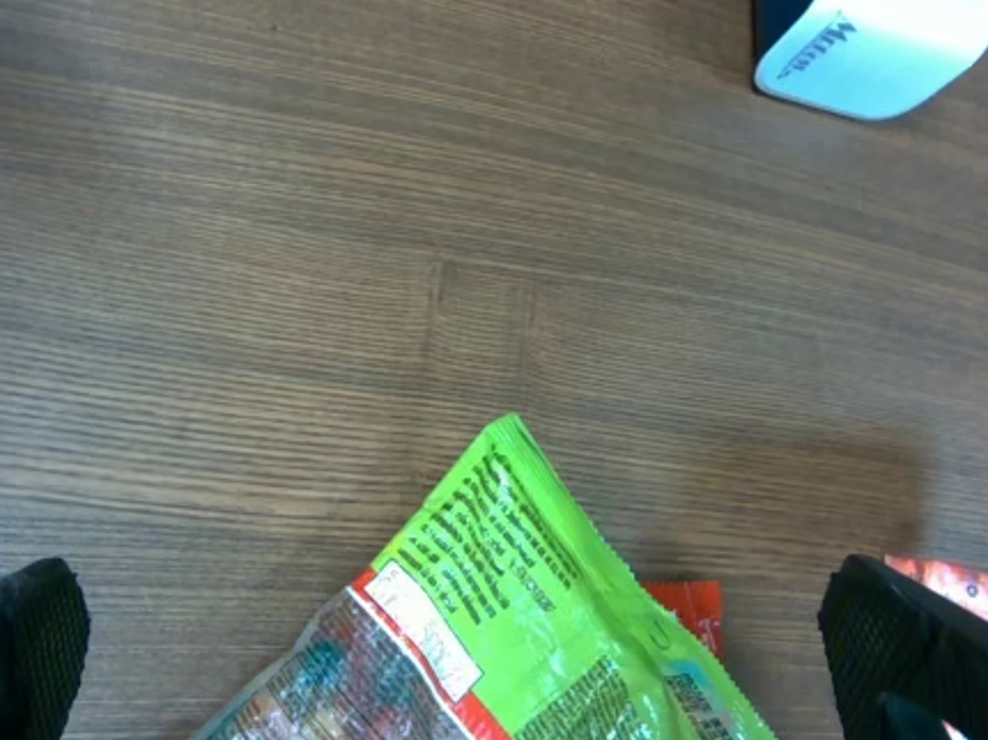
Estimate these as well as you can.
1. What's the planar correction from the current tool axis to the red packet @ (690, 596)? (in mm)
To center the red packet @ (690, 596) on the tool axis, the gripper moves 84 millimetres to the right and 132 millimetres down.
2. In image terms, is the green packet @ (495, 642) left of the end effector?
No.
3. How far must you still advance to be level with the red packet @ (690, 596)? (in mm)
131 millimetres or so.
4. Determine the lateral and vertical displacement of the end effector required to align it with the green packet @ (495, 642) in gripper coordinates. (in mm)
It's 11 millimetres to the right and 111 millimetres down in the gripper's frame.
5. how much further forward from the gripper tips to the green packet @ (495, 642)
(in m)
About 0.09 metres along the axis.
